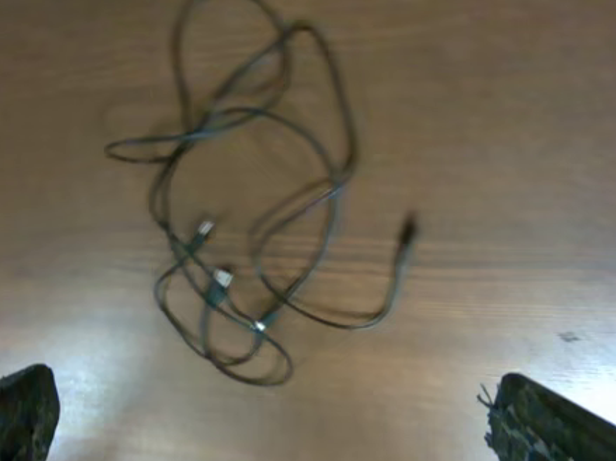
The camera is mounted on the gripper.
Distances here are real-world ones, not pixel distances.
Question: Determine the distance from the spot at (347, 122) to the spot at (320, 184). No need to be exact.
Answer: Approximately 5 cm

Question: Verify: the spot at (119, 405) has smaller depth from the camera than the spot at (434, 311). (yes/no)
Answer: No

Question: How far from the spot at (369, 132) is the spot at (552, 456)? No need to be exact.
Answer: Approximately 28 cm

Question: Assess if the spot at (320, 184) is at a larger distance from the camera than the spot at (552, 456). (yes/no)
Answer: Yes

